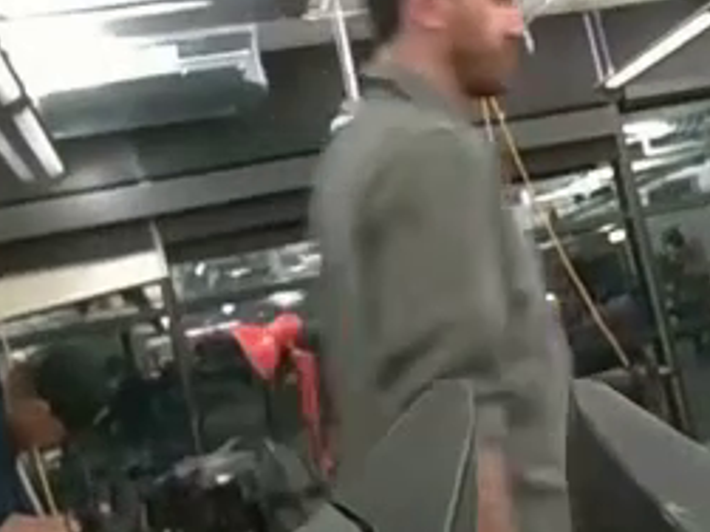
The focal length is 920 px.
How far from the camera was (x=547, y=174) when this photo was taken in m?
5.43

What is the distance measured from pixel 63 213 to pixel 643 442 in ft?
18.20

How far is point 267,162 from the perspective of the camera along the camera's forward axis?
5360 millimetres

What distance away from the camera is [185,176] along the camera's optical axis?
17.624 feet

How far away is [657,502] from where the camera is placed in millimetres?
75

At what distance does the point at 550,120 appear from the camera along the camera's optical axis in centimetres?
547.9

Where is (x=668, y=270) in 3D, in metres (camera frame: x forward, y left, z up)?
(5.307, -1.860, -0.024)

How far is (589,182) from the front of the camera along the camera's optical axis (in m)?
5.41

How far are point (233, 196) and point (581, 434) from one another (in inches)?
208.76

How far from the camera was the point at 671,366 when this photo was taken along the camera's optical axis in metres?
5.21

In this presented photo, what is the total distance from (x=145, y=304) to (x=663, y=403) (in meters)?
2.97

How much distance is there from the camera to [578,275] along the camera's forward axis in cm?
534.9

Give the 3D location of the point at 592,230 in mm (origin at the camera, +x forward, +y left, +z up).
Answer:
(5371, -1414, 211)

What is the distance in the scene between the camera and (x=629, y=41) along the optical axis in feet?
17.98

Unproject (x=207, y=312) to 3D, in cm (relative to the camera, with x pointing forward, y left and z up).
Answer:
(523.1, 79.8, -25.7)
